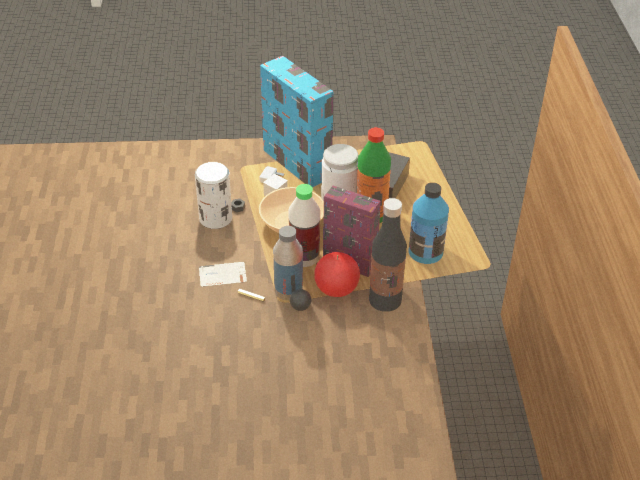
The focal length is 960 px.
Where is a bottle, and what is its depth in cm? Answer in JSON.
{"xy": [287, 263], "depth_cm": 169.4}
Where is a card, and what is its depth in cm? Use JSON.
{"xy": [222, 274], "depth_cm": 180.5}
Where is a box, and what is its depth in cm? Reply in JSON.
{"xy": [350, 225], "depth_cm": 173.9}
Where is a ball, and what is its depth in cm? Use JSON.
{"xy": [300, 300], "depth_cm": 171.2}
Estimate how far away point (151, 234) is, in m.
1.887
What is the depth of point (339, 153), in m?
1.867
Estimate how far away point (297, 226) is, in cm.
175.7
